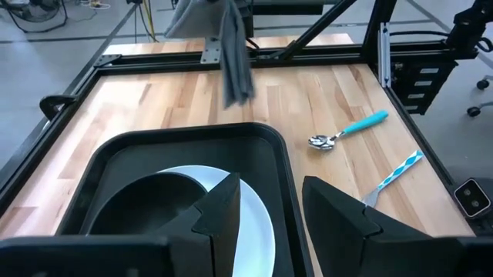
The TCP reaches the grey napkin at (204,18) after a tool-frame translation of 72mm left, 97mm up and 280mm forward.
